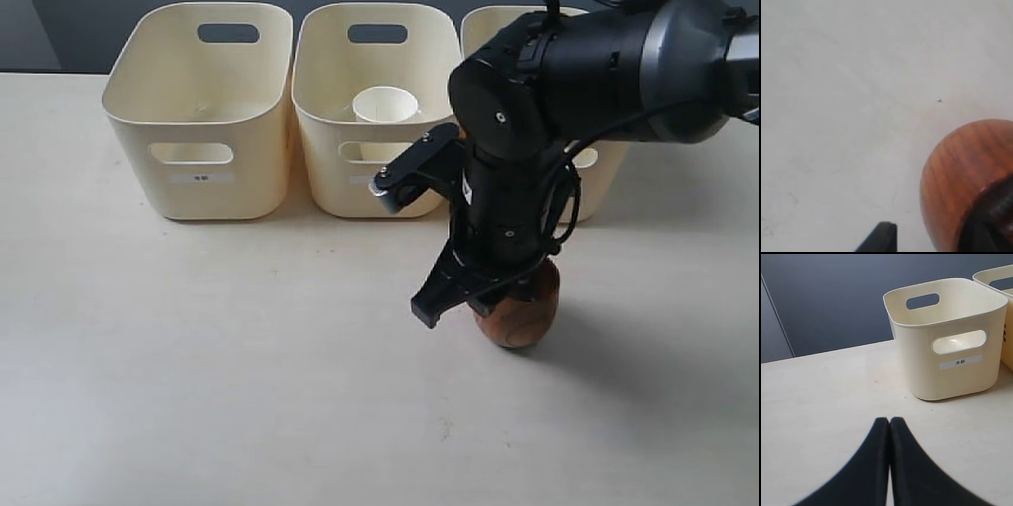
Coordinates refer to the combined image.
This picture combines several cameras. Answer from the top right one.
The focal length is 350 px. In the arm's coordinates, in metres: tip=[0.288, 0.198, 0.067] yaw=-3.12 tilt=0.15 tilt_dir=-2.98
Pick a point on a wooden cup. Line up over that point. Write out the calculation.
Wooden cup: pixel (996, 162)
Where the gripper would land: (929, 219)
Offset right in the image ~ 0.024 m
Offset up in the image ~ 0.025 m
Image right, in the arm's axes = (cos(yaw), sin(yaw)) = (cos(-3.12), sin(-3.12)) = (-1.000, -0.022)
Image up, in the arm's axes = (-sin(yaw), cos(yaw)) = (0.022, -1.000)
Move = offset right * image right + offset up * image up = 0.024 * (-1.000, -0.022) + 0.025 * (0.022, -1.000) = (-0.023, -0.026) m
Goal = tip + move = (0.288, 0.198) + (-0.023, -0.026) = (0.265, 0.172) m
Length of the move = sqrt((-0.023)**2 + (-0.026)**2) = 0.035 m
Lined up before the move (within 0.02 m)? 0.035 >= 0.02, so no
